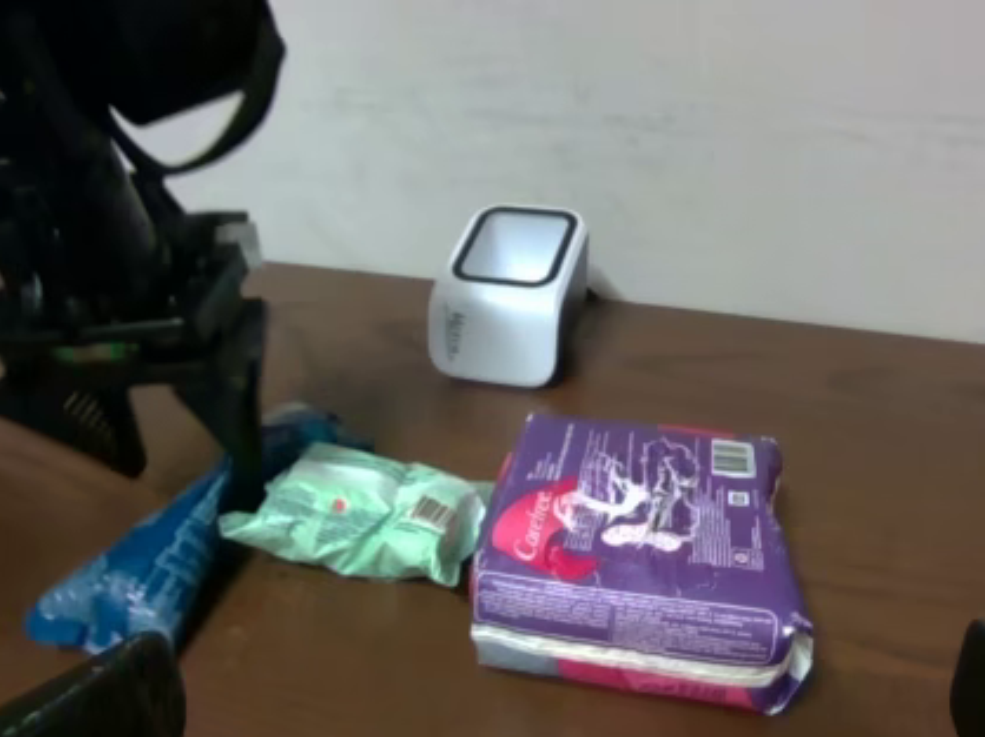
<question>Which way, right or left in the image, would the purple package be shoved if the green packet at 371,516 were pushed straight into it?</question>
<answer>right</answer>
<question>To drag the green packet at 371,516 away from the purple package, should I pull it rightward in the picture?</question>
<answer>no</answer>
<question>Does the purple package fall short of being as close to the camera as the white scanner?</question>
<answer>no</answer>
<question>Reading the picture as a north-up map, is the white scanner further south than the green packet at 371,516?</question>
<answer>no</answer>
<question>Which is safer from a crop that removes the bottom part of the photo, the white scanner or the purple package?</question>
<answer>the white scanner</answer>
